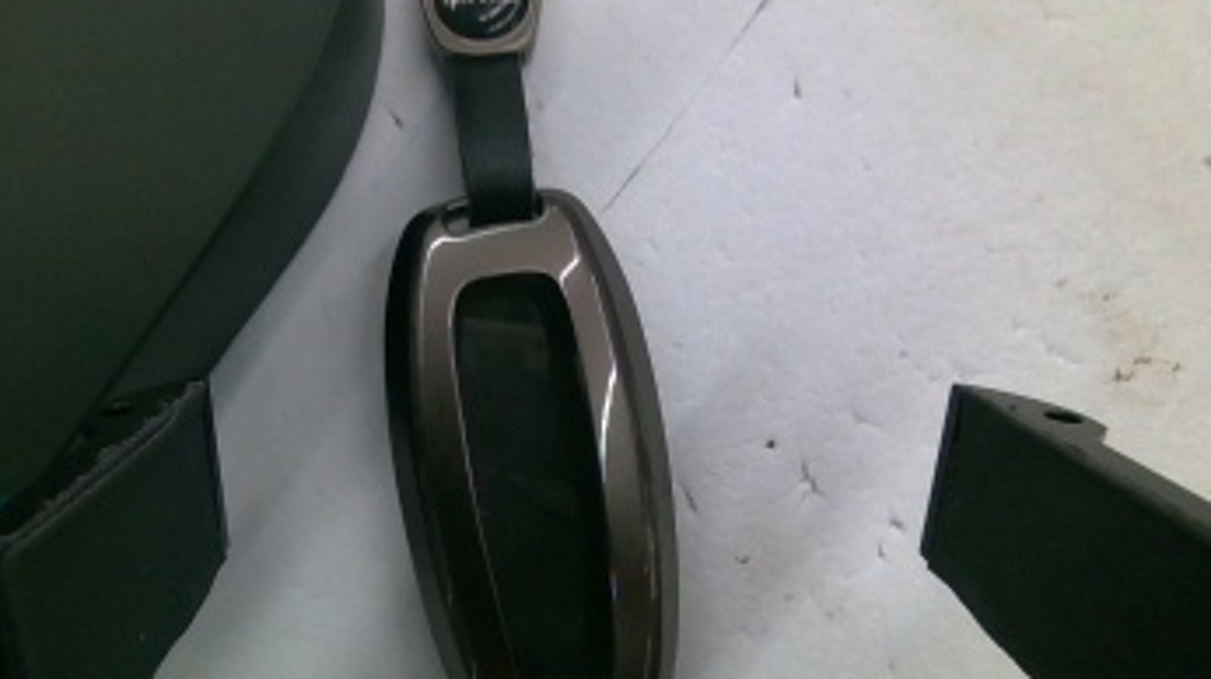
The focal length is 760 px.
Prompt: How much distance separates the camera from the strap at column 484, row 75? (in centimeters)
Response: 12.5 centimeters, roughly.

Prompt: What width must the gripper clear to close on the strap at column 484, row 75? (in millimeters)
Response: The strap at column 484, row 75: about 11 millimeters.

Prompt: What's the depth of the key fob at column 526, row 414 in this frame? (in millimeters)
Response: 114 millimeters.

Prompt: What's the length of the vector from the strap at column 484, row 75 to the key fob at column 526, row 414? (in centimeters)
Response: 5.7 centimeters

